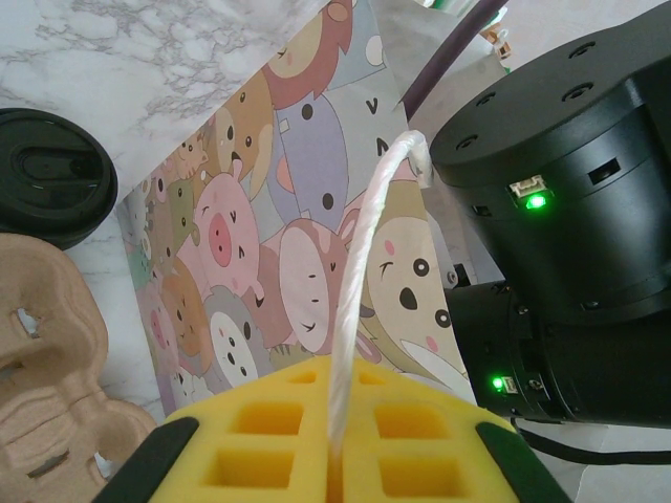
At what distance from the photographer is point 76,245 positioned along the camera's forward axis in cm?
29.5

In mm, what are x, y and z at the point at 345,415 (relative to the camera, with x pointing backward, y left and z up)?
(-66, -2, -27)

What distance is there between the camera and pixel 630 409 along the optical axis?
0.412 feet

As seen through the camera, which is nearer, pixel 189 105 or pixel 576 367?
pixel 576 367

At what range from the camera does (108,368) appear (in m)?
0.292

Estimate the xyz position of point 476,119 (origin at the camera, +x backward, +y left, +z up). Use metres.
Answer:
(-0.112, -0.039, 0.035)

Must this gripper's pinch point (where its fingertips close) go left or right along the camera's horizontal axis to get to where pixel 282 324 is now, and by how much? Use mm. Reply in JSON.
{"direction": "left", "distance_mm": 22}

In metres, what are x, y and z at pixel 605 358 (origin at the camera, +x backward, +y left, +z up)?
(-0.125, -0.084, -0.034)

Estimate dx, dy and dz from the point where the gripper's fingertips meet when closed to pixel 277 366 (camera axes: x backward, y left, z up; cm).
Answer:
(-8.5, 2.6, -2.2)

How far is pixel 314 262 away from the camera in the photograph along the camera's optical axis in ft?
0.494

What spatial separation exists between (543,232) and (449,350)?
4.2 cm

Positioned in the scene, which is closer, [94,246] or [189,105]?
[94,246]

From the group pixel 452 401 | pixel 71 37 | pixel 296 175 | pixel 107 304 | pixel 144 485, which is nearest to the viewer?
pixel 144 485

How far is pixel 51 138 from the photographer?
255 millimetres

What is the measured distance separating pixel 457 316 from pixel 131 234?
0.242 m

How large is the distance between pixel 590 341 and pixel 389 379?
0.086 m

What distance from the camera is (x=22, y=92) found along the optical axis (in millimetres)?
292

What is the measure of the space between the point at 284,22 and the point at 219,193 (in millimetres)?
407

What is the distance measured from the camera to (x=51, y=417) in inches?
8.66

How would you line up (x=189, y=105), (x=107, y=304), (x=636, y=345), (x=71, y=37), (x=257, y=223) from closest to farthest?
1. (x=636, y=345)
2. (x=257, y=223)
3. (x=107, y=304)
4. (x=71, y=37)
5. (x=189, y=105)

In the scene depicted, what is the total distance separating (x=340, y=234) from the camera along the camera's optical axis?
5.44 inches

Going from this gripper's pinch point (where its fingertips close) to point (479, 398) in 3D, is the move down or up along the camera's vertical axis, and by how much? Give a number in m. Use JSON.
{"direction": "down", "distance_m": 0.028}

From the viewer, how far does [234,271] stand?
0.192 m

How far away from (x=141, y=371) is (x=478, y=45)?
30.8cm

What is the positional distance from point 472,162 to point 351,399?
6.0 centimetres

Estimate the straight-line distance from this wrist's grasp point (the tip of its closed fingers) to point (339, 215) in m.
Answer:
0.059

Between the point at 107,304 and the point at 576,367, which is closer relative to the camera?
the point at 576,367
